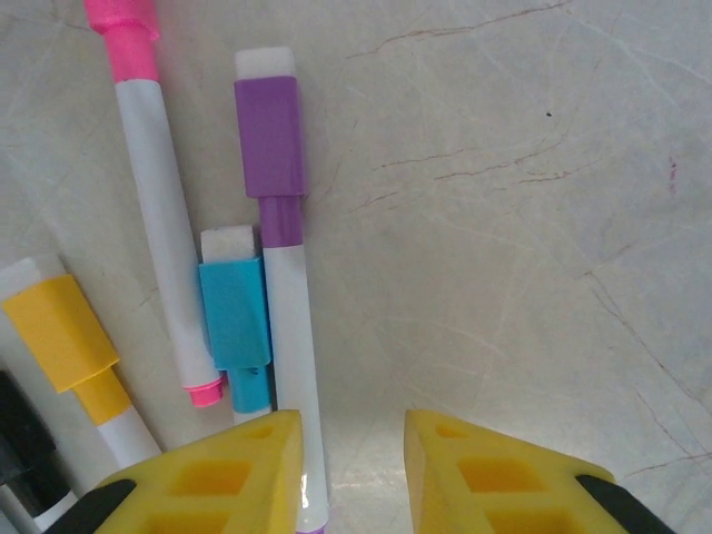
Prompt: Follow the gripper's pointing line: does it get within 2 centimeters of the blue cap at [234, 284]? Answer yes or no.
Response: no

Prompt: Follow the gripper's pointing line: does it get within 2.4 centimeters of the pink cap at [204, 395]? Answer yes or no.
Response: no

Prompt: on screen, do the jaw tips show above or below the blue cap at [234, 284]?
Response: below

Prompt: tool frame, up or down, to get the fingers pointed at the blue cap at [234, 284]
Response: up

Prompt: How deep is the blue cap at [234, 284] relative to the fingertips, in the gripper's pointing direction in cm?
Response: 1.5 centimeters

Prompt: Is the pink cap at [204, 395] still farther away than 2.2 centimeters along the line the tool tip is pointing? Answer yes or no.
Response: no

